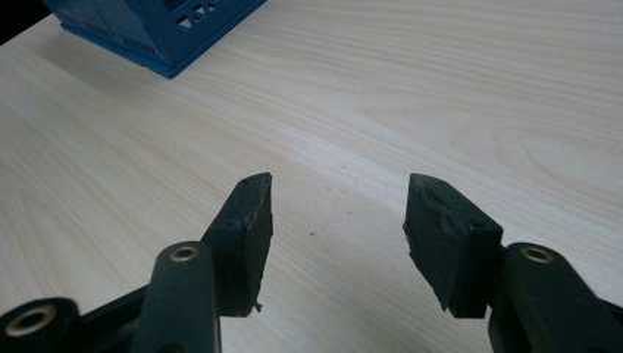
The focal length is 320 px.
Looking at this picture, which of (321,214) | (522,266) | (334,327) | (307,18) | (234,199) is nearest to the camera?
(522,266)

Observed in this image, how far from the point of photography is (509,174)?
16.0cm

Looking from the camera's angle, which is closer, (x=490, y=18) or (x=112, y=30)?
(x=490, y=18)

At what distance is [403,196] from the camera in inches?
6.56

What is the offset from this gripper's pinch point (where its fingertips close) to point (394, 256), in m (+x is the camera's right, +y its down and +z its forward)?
(0.030, 0.031, 0.038)

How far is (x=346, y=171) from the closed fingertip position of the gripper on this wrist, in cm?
7.2

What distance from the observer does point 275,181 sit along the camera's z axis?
19.0cm

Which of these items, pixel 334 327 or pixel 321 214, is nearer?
pixel 334 327

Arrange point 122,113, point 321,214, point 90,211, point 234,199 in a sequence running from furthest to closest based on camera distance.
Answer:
point 122,113 > point 90,211 > point 321,214 > point 234,199

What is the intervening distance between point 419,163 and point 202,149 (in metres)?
0.142

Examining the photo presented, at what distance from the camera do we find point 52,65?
1.120 ft

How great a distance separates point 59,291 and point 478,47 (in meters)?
0.300

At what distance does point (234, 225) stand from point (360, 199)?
108 millimetres

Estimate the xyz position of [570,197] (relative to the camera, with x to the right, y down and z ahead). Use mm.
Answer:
(121, 10, 147)

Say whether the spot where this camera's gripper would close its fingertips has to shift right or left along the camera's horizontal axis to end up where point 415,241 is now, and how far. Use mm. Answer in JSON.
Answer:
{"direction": "right", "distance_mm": 21}

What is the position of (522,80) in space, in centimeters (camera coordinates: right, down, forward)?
(12.8, -5.8, 19.2)

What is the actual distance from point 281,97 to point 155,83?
0.416 feet

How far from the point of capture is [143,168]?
0.724ft

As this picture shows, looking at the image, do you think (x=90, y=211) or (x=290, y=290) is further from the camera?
(x=90, y=211)

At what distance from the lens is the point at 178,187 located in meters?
0.203

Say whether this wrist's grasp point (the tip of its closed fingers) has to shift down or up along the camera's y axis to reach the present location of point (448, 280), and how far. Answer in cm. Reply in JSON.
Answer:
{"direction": "down", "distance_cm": 1.8}

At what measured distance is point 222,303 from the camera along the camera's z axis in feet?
0.250

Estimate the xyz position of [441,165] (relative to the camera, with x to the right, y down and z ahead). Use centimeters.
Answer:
(7.0, -0.6, 17.2)

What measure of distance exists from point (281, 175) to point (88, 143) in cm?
17.0

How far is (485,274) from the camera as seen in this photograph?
0.070m

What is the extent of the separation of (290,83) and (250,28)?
98 mm

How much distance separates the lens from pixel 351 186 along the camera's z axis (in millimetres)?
177
